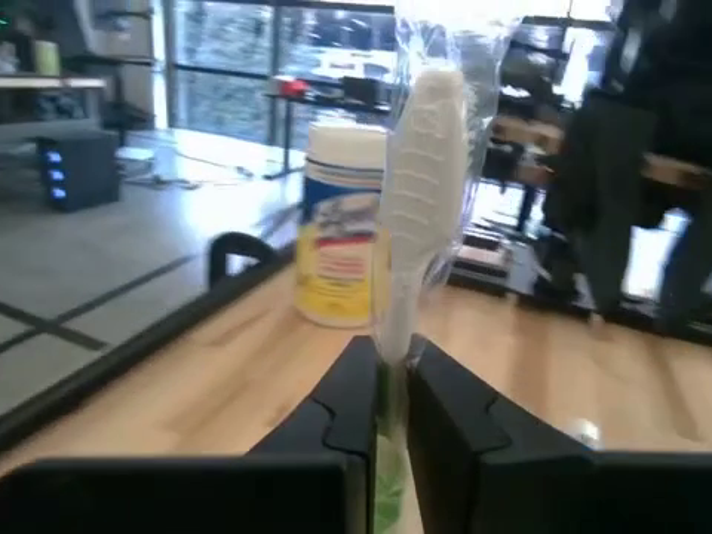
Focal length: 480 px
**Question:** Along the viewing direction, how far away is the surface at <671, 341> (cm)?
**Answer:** roughly 58.8 cm

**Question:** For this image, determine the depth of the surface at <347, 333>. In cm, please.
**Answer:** roughly 52.6 cm

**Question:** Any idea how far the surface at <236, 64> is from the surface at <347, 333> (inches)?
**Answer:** roughly 203.5 in

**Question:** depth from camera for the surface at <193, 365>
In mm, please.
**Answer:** roughly 443 mm

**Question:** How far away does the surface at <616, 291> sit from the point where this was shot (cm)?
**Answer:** roughly 15.4 cm

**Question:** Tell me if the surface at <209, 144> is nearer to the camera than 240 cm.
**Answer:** no

